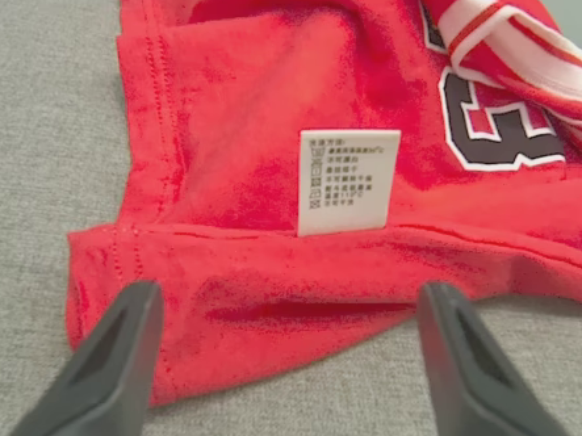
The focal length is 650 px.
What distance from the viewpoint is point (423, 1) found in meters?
0.25

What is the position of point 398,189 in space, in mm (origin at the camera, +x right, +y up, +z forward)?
(39, 10, 233)

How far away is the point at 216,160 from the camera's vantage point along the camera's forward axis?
20.4 cm

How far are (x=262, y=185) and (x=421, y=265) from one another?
5.3cm

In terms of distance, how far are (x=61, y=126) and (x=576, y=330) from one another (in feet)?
0.63

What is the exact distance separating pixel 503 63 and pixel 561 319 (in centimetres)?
10.8

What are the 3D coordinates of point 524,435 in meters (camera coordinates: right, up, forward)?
(0.027, -0.025, 0.074)

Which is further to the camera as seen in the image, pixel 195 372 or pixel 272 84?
pixel 272 84

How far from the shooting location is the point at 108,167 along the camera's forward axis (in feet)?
0.73

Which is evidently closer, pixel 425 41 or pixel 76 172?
pixel 76 172

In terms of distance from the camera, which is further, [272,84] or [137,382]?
[272,84]

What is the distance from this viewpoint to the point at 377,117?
0.810ft

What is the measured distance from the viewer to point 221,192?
0.19 m

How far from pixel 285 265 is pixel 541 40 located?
6.09 inches

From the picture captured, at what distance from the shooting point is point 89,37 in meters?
0.30

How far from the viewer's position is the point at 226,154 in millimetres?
204

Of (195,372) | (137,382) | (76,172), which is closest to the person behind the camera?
(137,382)

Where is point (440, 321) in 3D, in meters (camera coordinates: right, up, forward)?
(0.022, -0.015, 0.095)

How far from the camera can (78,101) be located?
24.9 centimetres

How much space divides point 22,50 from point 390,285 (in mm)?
194

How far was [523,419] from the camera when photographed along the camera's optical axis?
7.5cm

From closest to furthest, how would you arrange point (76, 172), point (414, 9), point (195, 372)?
point (195, 372) → point (76, 172) → point (414, 9)

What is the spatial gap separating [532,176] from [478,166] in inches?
0.99
